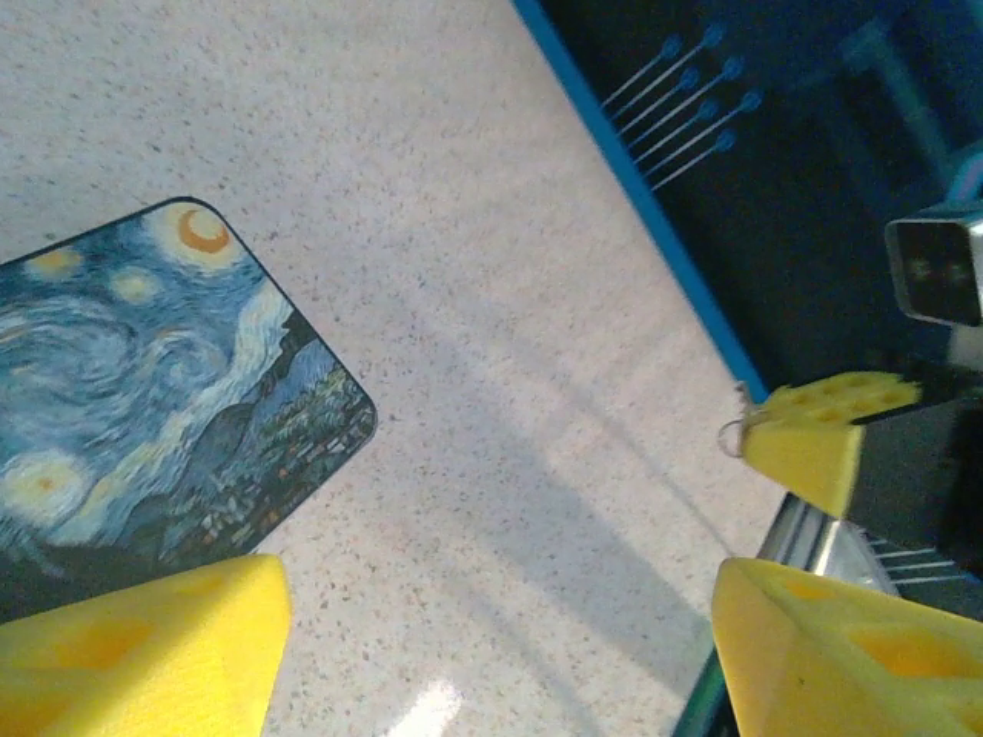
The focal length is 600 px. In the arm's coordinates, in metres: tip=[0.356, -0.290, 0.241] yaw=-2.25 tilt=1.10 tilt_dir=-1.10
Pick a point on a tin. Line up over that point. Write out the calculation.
Tin: pixel (139, 384)
Going straight down, the gripper lands at: (170, 640)
Offset right in the picture: about -0.044 m
Offset up in the picture: about 0.079 m
Picture right, in the arm's axes = (cos(yaw), sin(yaw)) = (cos(-2.25), sin(-2.25)) = (-0.628, -0.778)
Picture up, in the arm's axes = (-sin(yaw), cos(yaw)) = (0.778, -0.628)
Move = offset right * picture right + offset up * picture up = -0.044 * (-0.628, -0.778) + 0.079 * (0.778, -0.628) = (0.089, -0.015) m
New position = tip + move = (0.356, -0.290) + (0.089, -0.015) = (0.445, -0.305) m
Length of the move = sqrt(0.089^2 + (-0.015)^2) = 0.090 m
Already lined up (within 0.02 m)? 0.090 >= 0.02, so no
